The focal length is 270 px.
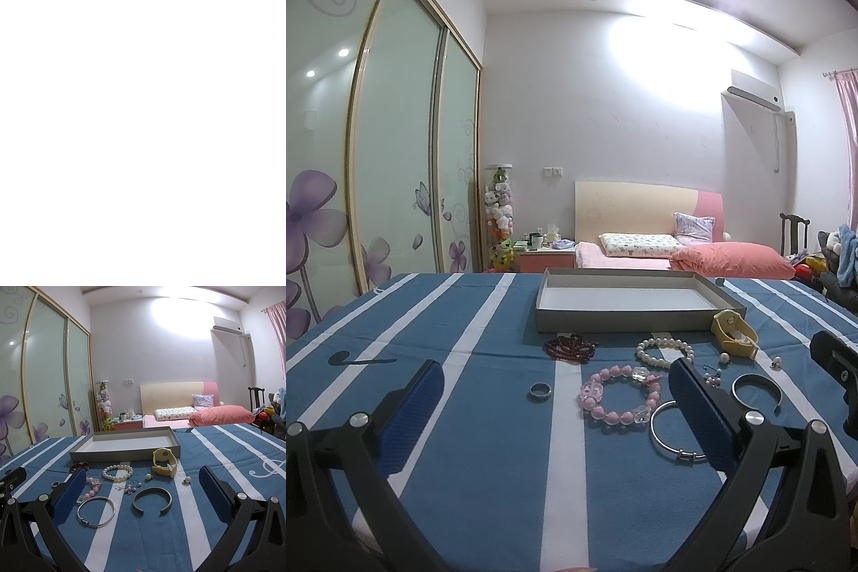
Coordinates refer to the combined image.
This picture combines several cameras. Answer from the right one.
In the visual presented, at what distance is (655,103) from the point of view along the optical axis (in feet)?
6.768

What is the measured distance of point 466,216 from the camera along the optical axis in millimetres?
2046

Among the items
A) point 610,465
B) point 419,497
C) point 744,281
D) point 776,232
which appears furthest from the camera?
point 776,232

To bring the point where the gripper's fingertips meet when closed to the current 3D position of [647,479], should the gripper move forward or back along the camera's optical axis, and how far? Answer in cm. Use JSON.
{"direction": "forward", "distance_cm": 2.4}

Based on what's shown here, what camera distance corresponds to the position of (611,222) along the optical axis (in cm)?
233.9

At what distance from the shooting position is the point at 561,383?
0.265 meters

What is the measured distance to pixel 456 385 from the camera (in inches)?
9.80

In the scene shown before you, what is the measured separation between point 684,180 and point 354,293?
8.685 feet

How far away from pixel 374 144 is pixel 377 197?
0.812 ft

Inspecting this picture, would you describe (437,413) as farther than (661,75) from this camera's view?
No

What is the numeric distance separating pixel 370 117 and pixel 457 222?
1150 millimetres

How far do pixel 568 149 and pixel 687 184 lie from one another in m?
1.177

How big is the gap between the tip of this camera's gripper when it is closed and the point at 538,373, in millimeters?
164

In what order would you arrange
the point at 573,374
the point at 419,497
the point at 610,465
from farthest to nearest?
1. the point at 573,374
2. the point at 610,465
3. the point at 419,497

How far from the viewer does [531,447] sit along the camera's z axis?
0.185 m

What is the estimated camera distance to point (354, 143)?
2.066 ft

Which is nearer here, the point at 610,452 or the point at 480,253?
the point at 610,452

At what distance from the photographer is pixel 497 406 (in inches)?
8.94

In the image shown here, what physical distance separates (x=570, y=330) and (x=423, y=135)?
5.074 ft

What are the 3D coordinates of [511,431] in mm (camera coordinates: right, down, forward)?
(-50, 122, 200)

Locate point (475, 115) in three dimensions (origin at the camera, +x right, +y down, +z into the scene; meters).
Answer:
(-0.856, -1.555, 1.988)

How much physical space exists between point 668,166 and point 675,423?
2537mm

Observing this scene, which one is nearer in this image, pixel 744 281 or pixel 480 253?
pixel 744 281

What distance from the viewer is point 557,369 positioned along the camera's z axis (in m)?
0.289

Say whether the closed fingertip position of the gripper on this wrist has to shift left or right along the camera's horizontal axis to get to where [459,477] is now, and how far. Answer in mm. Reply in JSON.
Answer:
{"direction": "left", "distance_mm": 73}

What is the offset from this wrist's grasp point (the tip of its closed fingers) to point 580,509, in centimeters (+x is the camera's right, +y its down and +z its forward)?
(1.5, 11.2, 0.3)

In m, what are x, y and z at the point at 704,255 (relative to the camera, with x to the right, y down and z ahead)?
(0.715, -0.162, 1.332)
